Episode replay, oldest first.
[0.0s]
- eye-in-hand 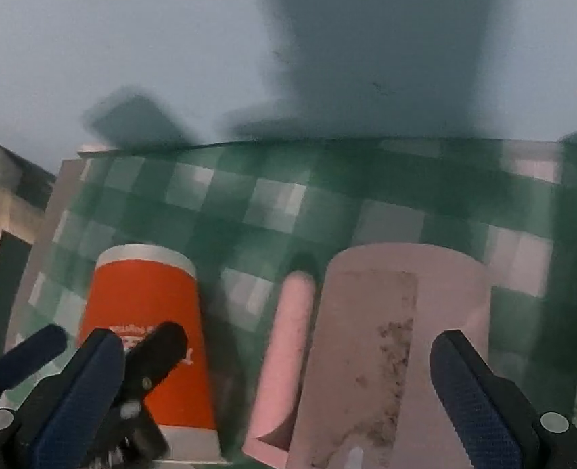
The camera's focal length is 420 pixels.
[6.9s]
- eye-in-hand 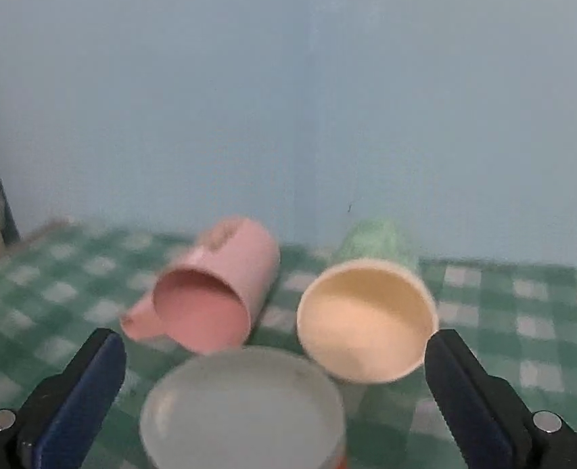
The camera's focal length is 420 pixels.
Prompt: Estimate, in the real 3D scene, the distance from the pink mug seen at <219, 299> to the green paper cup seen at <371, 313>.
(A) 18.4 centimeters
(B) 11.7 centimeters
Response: (B) 11.7 centimeters

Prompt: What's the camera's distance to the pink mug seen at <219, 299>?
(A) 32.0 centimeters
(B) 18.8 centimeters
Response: (A) 32.0 centimeters

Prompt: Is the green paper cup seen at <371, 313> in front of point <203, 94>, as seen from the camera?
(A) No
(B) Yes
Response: (B) Yes

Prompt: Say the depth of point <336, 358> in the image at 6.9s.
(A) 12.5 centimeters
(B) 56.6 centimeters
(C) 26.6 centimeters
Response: (C) 26.6 centimeters

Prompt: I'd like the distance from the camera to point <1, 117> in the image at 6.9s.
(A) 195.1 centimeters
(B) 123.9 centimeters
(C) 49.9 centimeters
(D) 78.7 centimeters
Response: (C) 49.9 centimeters

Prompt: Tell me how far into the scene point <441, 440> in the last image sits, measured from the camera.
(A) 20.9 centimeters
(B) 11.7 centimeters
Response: (A) 20.9 centimeters

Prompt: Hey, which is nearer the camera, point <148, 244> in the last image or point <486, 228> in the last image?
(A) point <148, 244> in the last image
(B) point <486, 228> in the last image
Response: (B) point <486, 228> in the last image

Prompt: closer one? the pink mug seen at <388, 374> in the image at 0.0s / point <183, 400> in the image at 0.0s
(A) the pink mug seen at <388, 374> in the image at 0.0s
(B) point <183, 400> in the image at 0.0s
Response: (A) the pink mug seen at <388, 374> in the image at 0.0s

